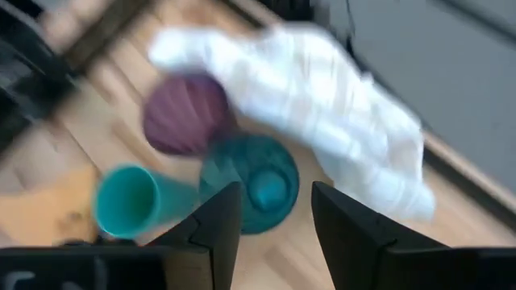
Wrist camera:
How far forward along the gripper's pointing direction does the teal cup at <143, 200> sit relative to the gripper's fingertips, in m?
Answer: Roughly 0.199 meters
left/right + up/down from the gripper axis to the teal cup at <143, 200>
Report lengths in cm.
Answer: 15.9 centimeters to the left, 13.1 centimeters down
